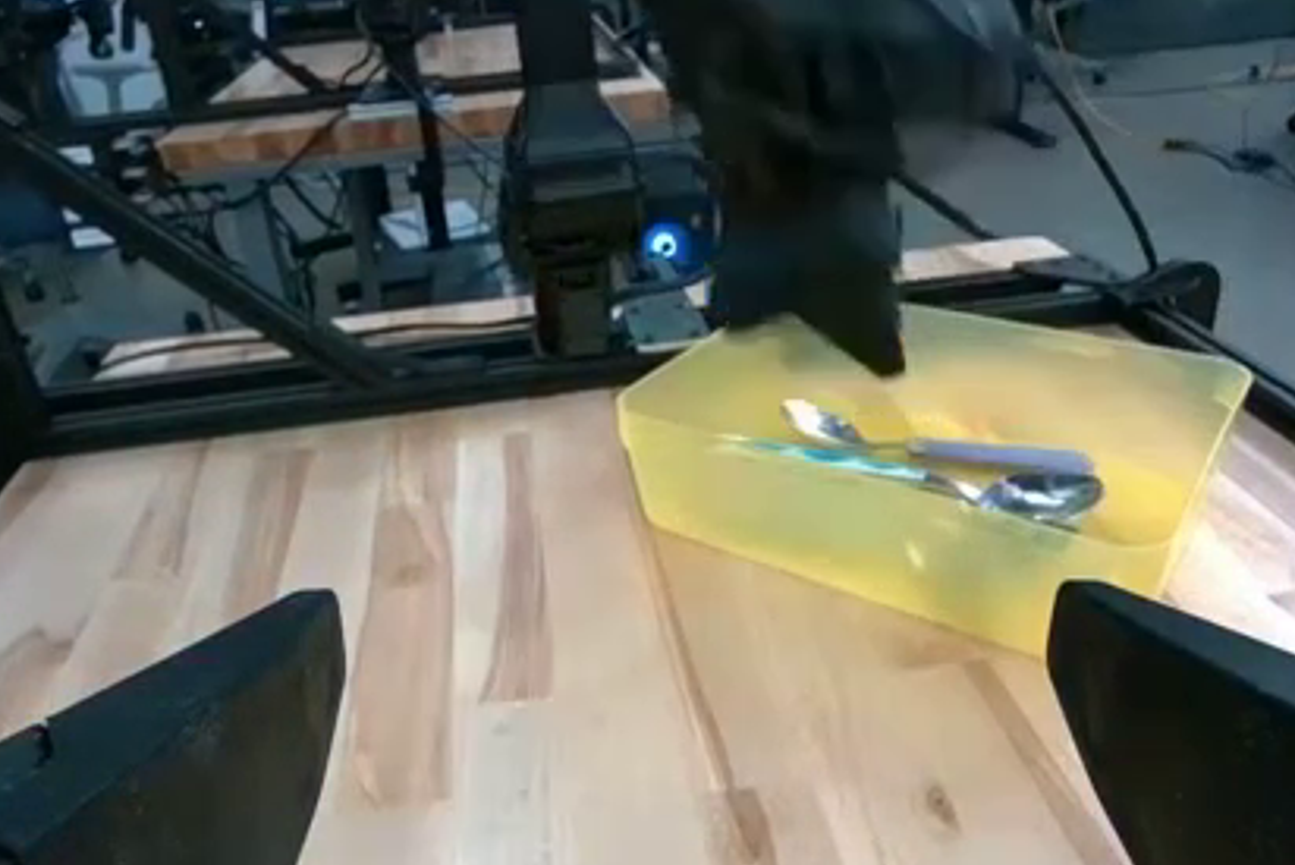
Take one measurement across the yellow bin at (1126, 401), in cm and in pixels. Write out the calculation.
Actual size ≈ 27.5 cm
Opposite edges: (619, 401), (1189, 519)
Size in the image = √((1189 - 619)² + (519 - 401)²) = 582 px
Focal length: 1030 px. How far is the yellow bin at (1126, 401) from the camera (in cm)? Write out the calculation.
Depth = focal length · actual size / size in the image = 1030 · 27.5 / 582 = 48.7 cm
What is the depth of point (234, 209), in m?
1.645
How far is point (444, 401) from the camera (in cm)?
66.1
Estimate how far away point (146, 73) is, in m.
1.963
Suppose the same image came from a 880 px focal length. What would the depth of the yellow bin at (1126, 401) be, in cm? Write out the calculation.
Depth = focal length · actual size / size in the image = 880 · 27.5 / 582 = 41.6 cm
